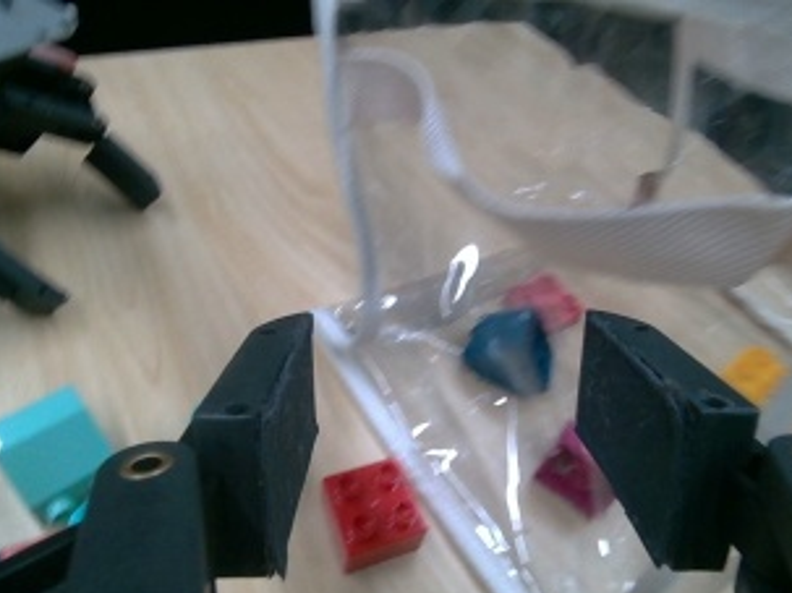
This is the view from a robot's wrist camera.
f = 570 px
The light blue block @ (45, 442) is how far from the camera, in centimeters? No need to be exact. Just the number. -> 20
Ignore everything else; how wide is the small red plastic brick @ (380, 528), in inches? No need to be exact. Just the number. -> 1
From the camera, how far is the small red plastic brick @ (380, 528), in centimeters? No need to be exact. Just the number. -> 21
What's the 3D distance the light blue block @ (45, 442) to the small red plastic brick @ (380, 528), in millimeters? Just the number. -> 122
